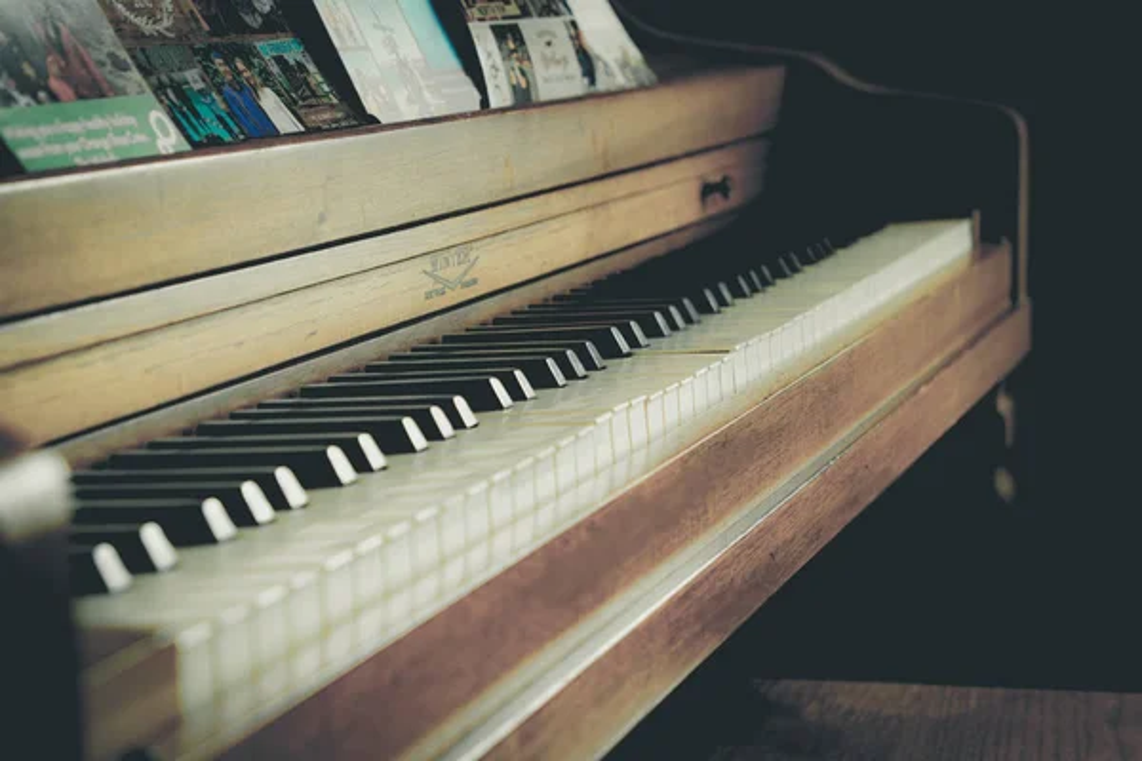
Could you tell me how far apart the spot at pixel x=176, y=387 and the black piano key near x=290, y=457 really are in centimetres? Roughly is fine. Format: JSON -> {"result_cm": 10}
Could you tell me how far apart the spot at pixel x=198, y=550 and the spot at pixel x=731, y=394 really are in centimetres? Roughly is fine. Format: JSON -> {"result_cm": 31}
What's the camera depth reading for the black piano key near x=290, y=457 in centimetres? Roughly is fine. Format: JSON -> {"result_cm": 72}
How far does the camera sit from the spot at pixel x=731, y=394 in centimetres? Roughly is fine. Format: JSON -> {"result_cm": 90}
